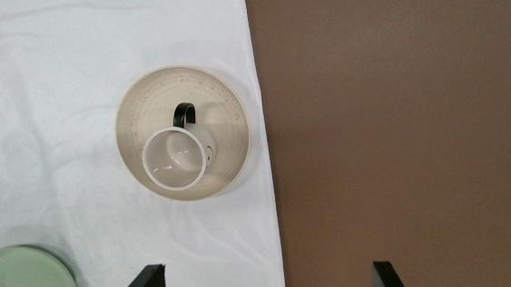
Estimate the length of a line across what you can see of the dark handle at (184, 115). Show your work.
Physical size ≈ 3.7 cm
Endpoints: (184, 103), (184, 126)
Size in pixels = 126 - 103 = 23 px
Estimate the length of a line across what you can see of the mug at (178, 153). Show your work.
Physical size ≈ 11.2 cm
Endpoints: (153, 181), (203, 127)
Size in pixels = √((203 - 153)² + (181 - 127)²) = 74 px
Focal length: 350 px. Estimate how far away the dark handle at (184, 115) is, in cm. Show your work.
Depth = focal length × physical size / size in pixels = 350 × 3.7 / 23 = 56.3 cm
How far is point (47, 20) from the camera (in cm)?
57.6
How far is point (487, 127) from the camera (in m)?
0.583
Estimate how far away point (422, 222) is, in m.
0.617
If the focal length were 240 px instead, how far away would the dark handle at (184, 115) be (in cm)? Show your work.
Depth = focal length × physical size / size in pixels = 240 × 3.7 / 23 = 38.6 cm
